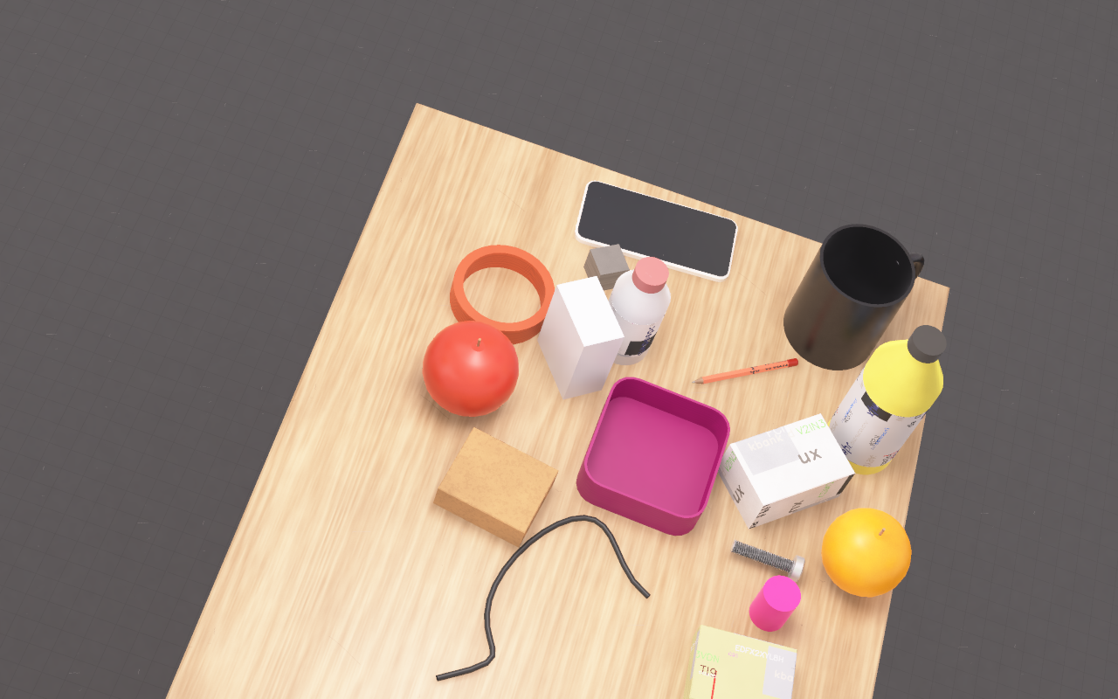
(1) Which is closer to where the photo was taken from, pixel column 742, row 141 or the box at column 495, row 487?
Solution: The box at column 495, row 487 is in front.
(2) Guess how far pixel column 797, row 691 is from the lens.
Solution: That's 158 centimetres.
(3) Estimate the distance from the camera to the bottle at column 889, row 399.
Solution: 161 centimetres from the camera.
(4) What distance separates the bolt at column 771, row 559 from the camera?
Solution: The depth is 163 centimetres.
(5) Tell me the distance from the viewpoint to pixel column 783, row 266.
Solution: Around 182 centimetres.
